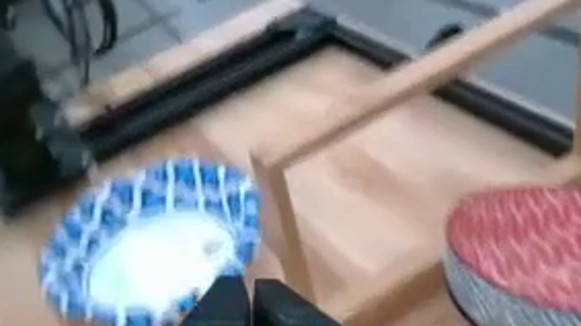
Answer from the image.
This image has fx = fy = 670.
In the depth comparison of the surface at (440, 232) and the surface at (491, 25), the closer one is the surface at (491, 25).
The distance between the lens and the surface at (520, 142) is 60.0 cm.
Given the surface at (144, 7) and the surface at (189, 251), the farther one from the lens is the surface at (144, 7).
Relative to the camera, the surface at (549, 48) sits at a depth of 247.9 cm.
Looking through the camera, the surface at (376, 251) is about 52.8 cm away.
